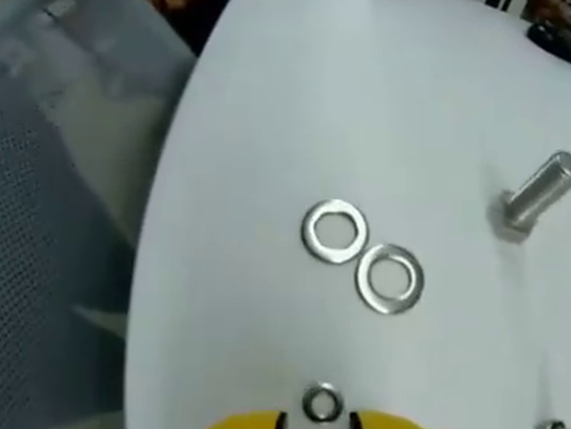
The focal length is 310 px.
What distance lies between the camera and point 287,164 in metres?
0.180

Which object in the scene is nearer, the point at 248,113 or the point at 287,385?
the point at 287,385

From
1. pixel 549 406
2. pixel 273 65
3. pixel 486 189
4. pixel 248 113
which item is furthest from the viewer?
pixel 273 65

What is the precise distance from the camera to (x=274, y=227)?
0.527ft

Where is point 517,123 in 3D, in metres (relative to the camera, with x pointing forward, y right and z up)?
(0.200, 0.188, 0.088)

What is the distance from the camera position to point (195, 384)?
4.91 inches

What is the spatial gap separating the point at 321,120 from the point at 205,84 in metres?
0.100

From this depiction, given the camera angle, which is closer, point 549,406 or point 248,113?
point 549,406

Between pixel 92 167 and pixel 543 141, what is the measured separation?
340mm

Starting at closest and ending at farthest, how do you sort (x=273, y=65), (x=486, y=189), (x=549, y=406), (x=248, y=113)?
(x=549, y=406)
(x=486, y=189)
(x=248, y=113)
(x=273, y=65)

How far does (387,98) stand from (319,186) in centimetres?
9.5

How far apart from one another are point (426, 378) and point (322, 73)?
0.707 feet

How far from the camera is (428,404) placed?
11.2 centimetres

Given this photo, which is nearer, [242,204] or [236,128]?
[242,204]

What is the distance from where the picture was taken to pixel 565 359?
0.111 meters

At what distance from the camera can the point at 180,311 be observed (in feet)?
0.467

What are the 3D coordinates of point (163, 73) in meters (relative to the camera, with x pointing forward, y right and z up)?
(0.233, -0.104, 0.124)

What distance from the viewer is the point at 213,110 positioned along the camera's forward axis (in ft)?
0.686

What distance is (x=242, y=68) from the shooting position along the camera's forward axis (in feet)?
0.765

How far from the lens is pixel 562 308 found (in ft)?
0.415

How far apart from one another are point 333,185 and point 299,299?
0.067 m

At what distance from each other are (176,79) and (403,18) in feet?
0.806

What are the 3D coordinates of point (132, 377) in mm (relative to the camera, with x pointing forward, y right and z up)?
(127, -79, -77)
